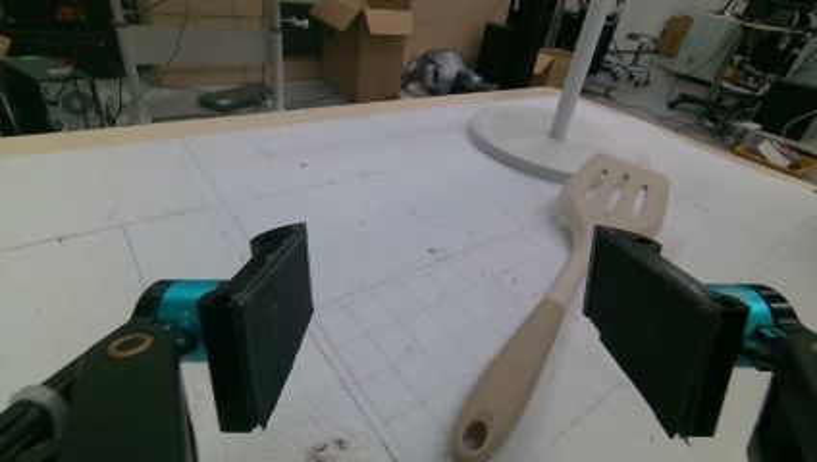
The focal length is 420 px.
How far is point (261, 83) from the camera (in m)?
2.270
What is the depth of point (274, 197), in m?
0.328
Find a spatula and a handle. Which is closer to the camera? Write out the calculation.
Spatula: pixel (634, 187), depth ≈ 35.3 cm
Handle: pixel (498, 399), depth ≈ 19.1 cm
Depths: 19.1 < 35.3
Closer to the camera: handle
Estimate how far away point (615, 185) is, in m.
0.357
